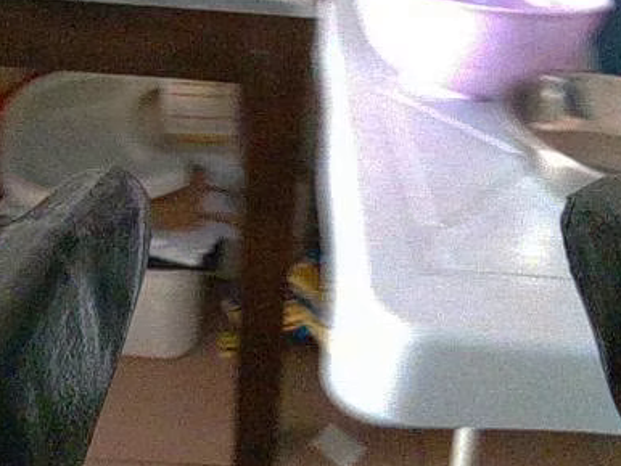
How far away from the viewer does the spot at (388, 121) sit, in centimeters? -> 33.9
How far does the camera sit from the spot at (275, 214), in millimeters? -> 706
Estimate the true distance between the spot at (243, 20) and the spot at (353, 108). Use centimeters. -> 25.9
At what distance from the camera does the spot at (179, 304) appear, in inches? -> 41.9
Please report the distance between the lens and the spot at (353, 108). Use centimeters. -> 35.1
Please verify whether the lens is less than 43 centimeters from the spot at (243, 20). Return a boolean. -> false
